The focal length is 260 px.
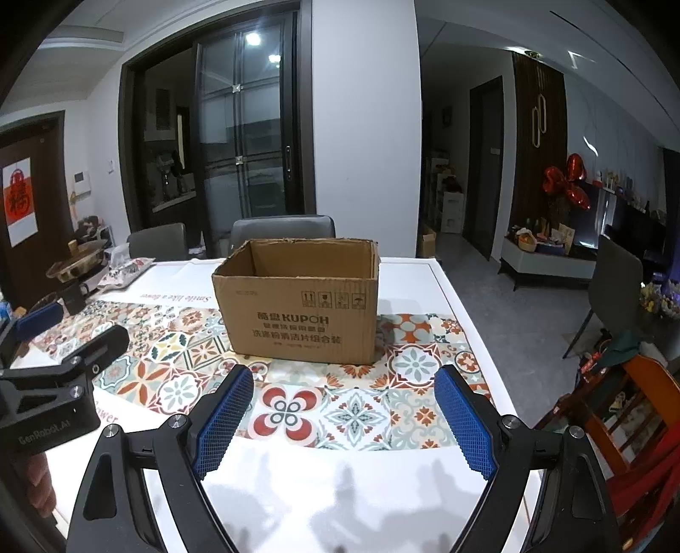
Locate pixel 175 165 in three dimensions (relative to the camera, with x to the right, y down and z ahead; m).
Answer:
(-2.146, -1.630, 2.543)

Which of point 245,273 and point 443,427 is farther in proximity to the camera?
point 245,273

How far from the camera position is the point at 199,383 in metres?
0.349

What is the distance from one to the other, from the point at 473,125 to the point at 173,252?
11.358 feet

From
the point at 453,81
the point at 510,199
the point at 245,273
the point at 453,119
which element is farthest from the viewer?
the point at 453,119

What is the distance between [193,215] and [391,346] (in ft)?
9.015

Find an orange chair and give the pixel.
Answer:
(629, 409)

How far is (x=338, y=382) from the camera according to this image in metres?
0.362

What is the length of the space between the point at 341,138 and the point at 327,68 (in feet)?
1.443

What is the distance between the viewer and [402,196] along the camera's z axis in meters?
1.379

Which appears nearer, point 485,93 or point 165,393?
point 165,393

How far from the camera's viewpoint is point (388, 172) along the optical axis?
1.318 metres

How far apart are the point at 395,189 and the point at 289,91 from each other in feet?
2.847

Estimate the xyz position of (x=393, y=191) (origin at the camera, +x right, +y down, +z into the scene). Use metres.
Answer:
(0.277, -0.565, 1.368)

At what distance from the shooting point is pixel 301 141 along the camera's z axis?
1.251 metres

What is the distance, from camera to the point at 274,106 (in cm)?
123.8

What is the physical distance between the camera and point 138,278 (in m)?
0.702

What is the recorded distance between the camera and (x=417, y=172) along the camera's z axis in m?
1.303
